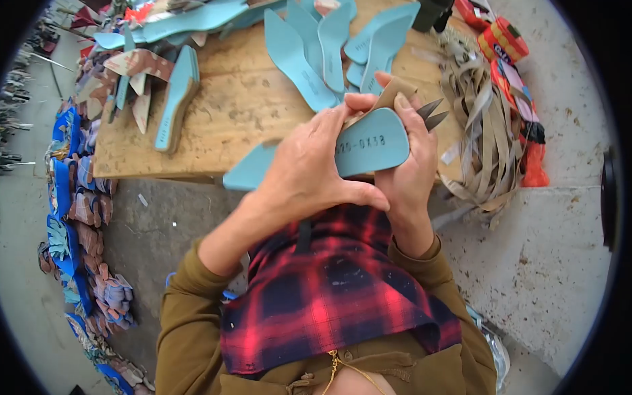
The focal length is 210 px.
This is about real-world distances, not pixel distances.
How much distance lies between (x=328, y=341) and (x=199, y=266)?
17.3 cm

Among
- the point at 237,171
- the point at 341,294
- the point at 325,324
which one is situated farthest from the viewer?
the point at 237,171

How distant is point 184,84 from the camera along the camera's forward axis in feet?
1.115

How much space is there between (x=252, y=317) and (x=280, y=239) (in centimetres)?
24.8

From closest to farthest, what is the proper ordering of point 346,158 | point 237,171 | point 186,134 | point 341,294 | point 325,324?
point 325,324
point 341,294
point 346,158
point 237,171
point 186,134

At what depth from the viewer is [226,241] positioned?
7.93 inches

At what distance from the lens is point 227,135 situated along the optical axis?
0.389 metres

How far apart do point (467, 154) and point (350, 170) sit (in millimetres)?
368

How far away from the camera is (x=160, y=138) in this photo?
35.3 centimetres

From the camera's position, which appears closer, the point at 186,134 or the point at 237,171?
the point at 237,171

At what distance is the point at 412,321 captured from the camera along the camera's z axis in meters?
0.146

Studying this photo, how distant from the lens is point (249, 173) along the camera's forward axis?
27.8 cm

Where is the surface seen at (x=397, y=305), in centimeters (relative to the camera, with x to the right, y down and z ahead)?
(7.9, 10.0, 16.5)

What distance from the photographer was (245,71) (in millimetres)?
386

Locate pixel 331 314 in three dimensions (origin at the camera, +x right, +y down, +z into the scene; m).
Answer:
(0.017, 0.110, 0.174)

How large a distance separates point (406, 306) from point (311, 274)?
0.112 m

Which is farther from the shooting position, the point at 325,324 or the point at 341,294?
the point at 341,294

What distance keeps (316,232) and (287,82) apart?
32.9 centimetres

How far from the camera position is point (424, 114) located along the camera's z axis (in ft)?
0.545

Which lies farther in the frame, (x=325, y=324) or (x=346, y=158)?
(x=346, y=158)

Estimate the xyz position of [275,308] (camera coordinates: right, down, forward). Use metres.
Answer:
(-0.039, 0.113, 0.187)

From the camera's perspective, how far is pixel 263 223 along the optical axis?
0.630 ft

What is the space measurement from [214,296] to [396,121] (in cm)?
29.1
